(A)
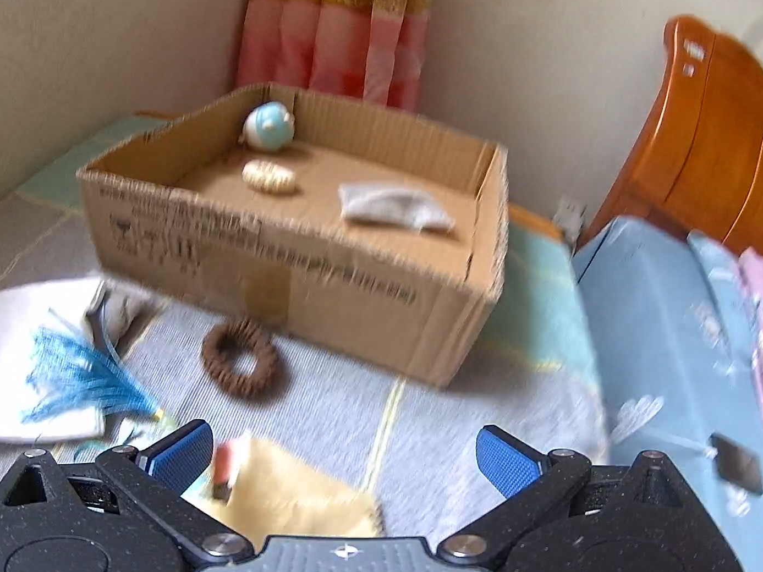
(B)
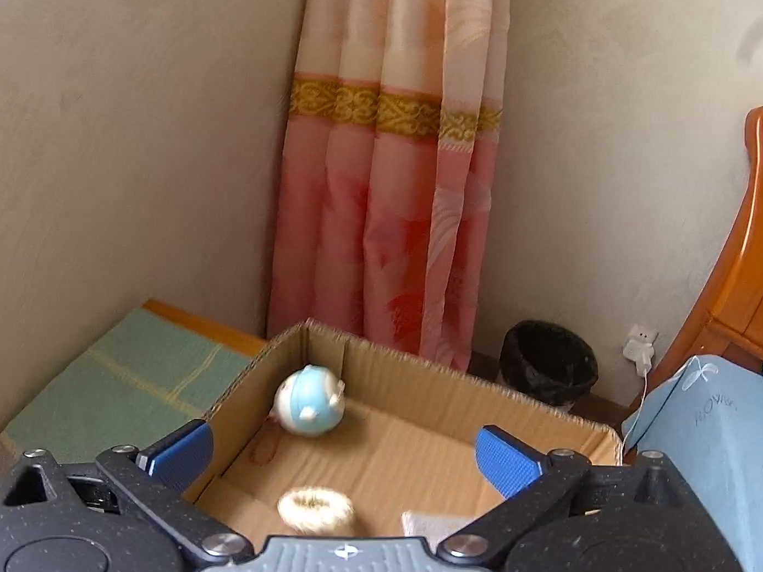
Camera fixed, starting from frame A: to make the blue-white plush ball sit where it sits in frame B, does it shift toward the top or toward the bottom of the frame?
toward the bottom
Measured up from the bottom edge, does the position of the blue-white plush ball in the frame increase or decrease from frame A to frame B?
decrease
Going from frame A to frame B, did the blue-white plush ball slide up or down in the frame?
down
